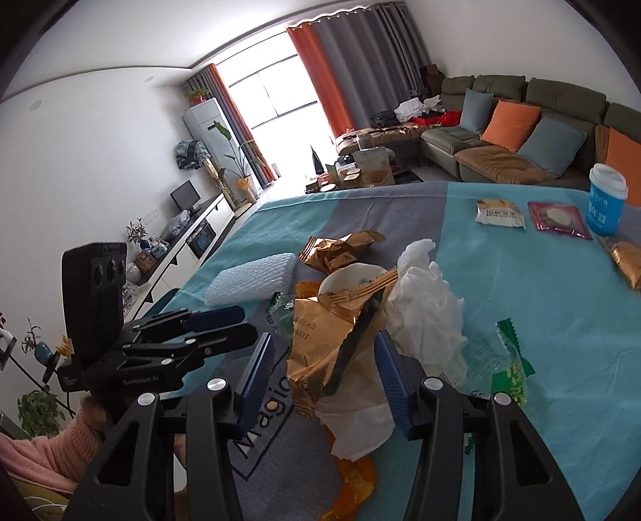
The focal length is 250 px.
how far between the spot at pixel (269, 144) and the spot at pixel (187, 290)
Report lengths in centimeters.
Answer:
Approximately 372.1 cm
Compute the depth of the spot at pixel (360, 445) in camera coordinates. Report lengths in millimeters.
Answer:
Approximately 107 mm
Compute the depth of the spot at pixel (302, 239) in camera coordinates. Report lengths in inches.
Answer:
Approximately 13.1 in
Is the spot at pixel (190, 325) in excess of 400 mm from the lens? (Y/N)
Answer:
N
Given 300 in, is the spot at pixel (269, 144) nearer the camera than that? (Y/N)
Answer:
Y
